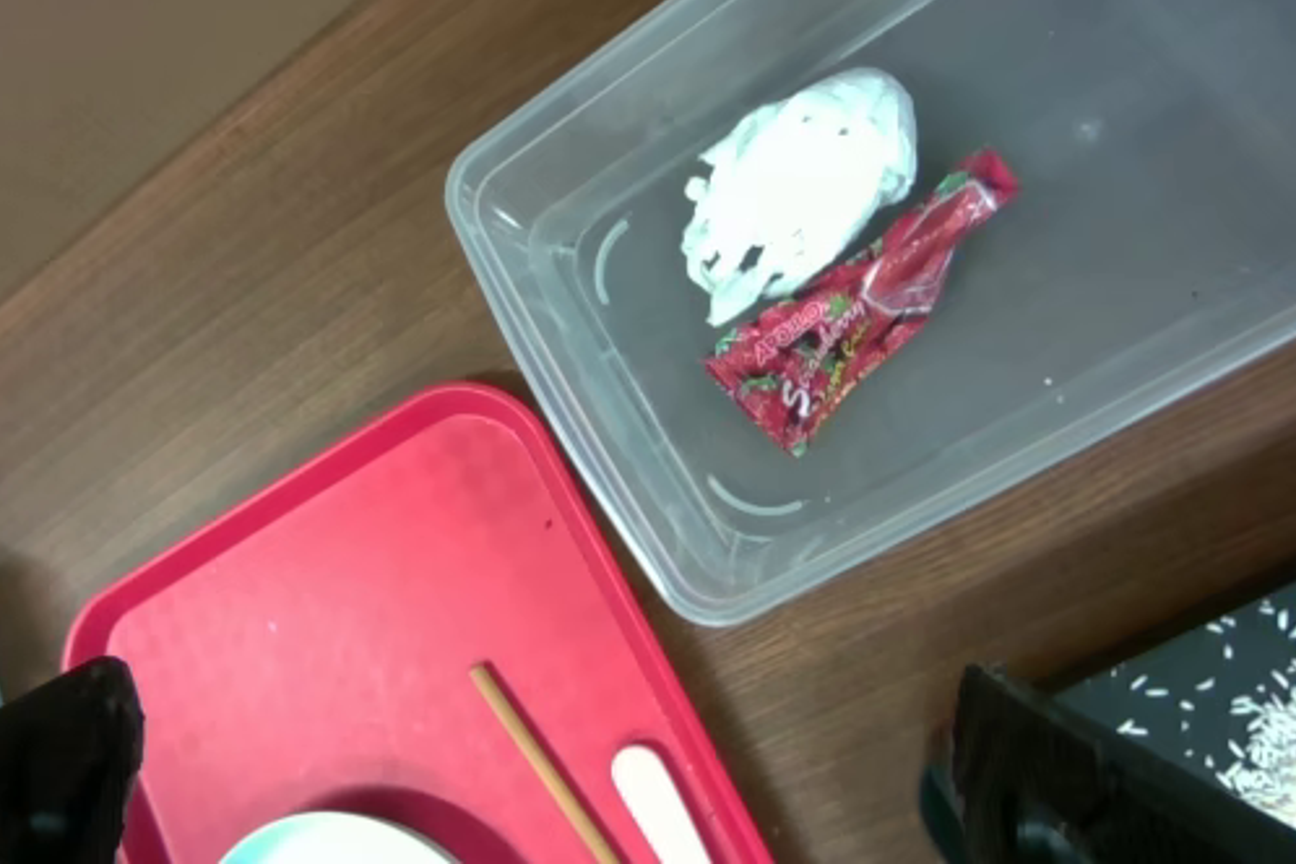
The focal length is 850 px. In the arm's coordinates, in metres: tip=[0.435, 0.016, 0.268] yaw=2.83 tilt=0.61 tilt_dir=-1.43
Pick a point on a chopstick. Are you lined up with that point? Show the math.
Chopstick: at (482, 677)
Going straight down, the gripper lands at: (730, 547)
Error right in the picture ≈ -0.111 m
Error up in the picture ≈ -0.062 m
Picture right, in the arm's axes = (cos(yaw), sin(yaw)) = (cos(2.83), sin(2.83)) = (-0.952, 0.307)
Picture up, in the arm's axes = (-sin(yaw), cos(yaw)) = (-0.307, -0.952)
Move = error right × picture right + error up × picture up = -0.111 × (-0.952, 0.307) + (-0.062) × (-0.307, -0.952) = (0.125, 0.025) m
Goal = tip + move = (0.435, 0.016) + (0.125, 0.025) = (0.560, 0.041) m
Distance to move = √(0.125² + 0.025²) = 0.127 m
Lined up (within 0.02 m)? 0.127 ≥ 0.02, so no
